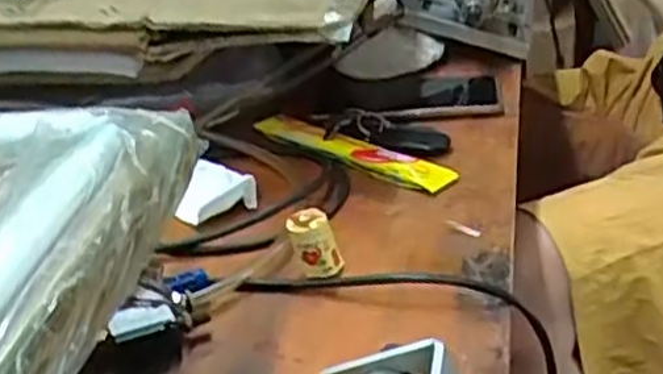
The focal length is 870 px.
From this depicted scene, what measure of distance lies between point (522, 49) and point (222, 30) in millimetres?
341

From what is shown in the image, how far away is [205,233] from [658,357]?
42.1 centimetres

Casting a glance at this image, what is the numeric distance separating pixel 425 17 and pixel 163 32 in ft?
1.040

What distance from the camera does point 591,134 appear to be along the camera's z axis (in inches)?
44.39

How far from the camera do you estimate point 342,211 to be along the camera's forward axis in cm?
61.8

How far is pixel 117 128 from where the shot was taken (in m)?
0.385

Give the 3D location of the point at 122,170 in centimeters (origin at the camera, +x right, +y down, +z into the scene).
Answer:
(-8.4, -0.7, 35.6)

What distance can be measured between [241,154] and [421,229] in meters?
0.184

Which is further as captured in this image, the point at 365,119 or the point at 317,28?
the point at 365,119

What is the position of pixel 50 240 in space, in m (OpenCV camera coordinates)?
(-0.097, 0.018, 0.304)

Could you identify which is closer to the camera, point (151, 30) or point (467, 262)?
point (467, 262)

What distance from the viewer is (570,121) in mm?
1145

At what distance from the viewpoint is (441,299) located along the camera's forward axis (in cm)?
50.5

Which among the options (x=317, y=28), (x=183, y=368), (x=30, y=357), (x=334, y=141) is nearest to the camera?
(x=30, y=357)

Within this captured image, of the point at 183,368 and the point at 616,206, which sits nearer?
the point at 183,368

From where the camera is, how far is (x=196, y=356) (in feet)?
1.612

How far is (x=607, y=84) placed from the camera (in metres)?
1.113

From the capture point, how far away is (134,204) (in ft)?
1.130

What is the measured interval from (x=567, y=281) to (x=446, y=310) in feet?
0.795

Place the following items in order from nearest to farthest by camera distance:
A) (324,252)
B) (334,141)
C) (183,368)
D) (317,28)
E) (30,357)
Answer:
(30,357) → (183,368) → (324,252) → (317,28) → (334,141)

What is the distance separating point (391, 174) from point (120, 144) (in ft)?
1.016

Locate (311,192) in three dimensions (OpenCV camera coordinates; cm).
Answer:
(-1.5, 0.4, 63.8)

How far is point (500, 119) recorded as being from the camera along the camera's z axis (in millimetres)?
729
